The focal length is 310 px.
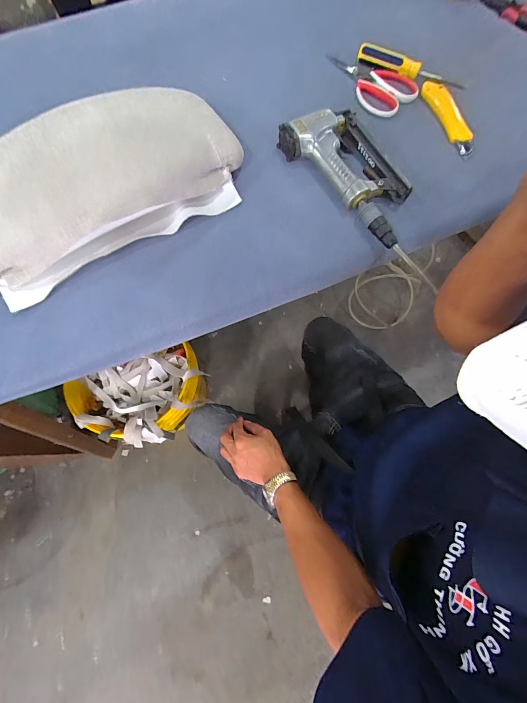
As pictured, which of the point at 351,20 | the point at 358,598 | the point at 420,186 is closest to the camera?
the point at 358,598

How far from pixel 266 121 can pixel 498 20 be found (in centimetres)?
65.3

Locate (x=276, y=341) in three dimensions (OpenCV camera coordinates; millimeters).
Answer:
(50, -37, 1146)

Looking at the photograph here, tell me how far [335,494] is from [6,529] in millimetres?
1153

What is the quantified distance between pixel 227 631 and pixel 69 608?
0.490 meters

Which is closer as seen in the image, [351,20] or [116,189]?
[116,189]

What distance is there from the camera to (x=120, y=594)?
94.5cm

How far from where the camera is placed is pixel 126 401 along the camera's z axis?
2.603ft

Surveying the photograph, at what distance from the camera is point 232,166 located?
0.478m

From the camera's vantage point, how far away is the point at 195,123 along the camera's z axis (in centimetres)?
47.6

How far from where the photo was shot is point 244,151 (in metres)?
0.496

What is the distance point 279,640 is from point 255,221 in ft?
3.773

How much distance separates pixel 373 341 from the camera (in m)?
1.278

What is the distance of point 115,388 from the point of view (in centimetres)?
79.2

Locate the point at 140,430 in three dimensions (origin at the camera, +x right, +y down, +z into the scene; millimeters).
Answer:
(-298, 192, 744)

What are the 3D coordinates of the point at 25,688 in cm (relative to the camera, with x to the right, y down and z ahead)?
(-69.9, 98.9, 90.2)

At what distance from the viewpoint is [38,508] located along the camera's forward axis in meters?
1.044

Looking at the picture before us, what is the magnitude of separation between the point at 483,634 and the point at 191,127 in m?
0.631

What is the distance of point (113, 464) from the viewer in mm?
1071

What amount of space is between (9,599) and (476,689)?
1.352 meters

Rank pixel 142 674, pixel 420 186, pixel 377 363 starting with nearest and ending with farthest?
pixel 420 186, pixel 377 363, pixel 142 674

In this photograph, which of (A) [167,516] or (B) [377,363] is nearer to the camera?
(B) [377,363]

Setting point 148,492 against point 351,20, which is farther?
point 148,492
